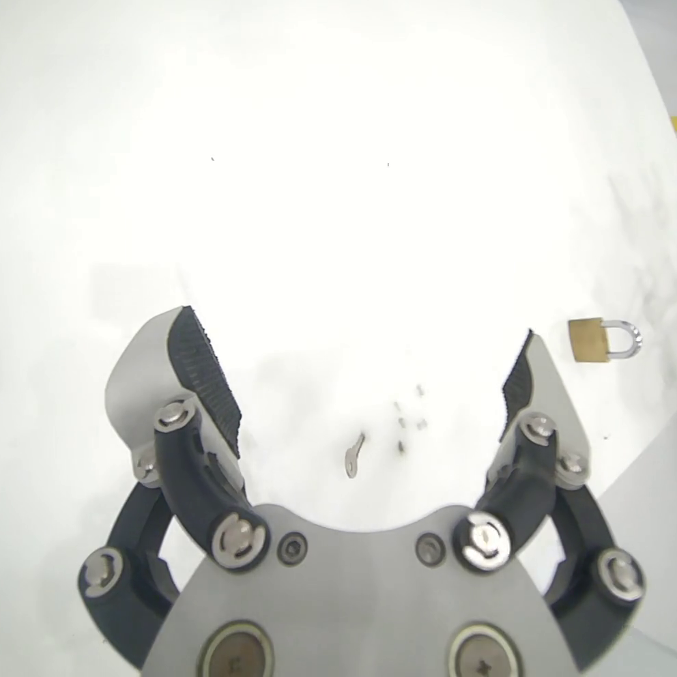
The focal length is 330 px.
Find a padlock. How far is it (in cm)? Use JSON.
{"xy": [587, 342], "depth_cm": 32.0}
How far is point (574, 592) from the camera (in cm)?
6.5
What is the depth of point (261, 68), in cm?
23.2
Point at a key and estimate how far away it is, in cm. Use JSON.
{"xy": [353, 454], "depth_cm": 23.3}
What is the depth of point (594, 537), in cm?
7.4
